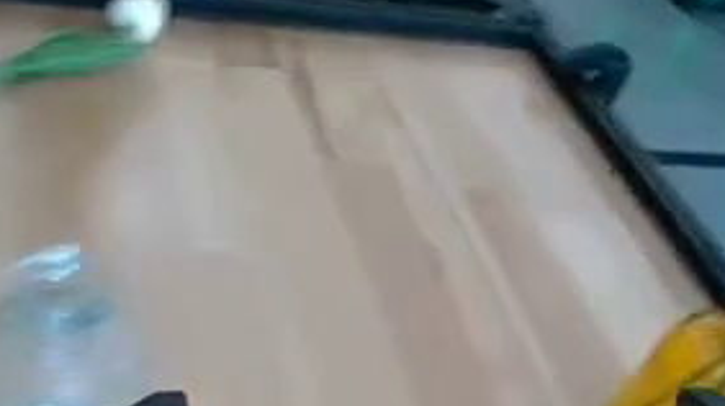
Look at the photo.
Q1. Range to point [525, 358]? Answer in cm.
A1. roughly 48.2 cm

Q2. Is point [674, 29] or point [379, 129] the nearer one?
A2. point [379, 129]

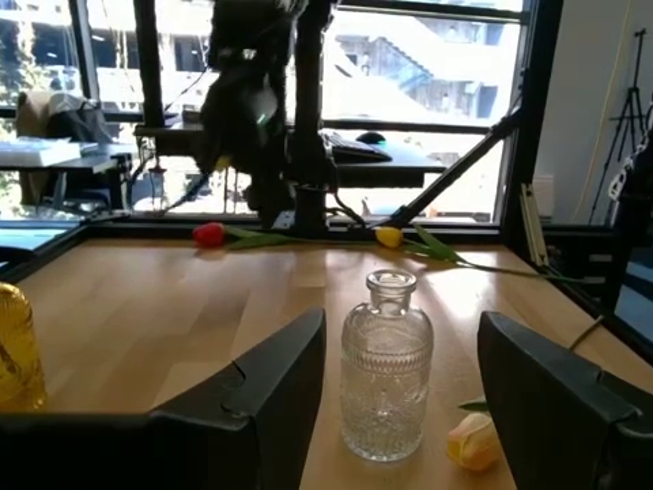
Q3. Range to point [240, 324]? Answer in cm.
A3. roughly 52.2 cm

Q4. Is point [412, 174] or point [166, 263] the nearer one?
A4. point [166, 263]

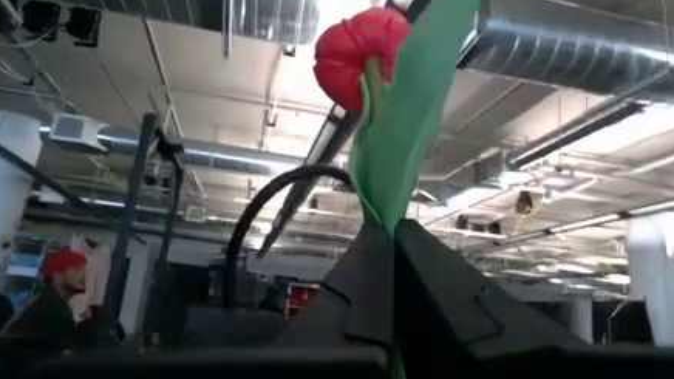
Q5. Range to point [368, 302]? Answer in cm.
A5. roughly 6.9 cm

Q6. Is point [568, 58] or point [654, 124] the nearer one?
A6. point [568, 58]

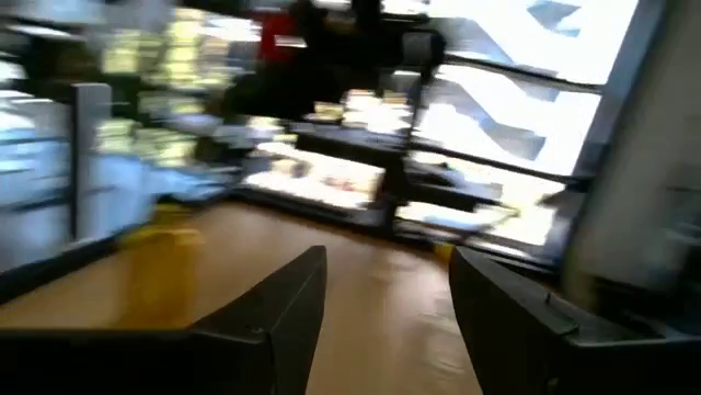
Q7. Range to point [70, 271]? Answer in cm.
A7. roughly 44.5 cm

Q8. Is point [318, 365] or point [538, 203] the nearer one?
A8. point [318, 365]

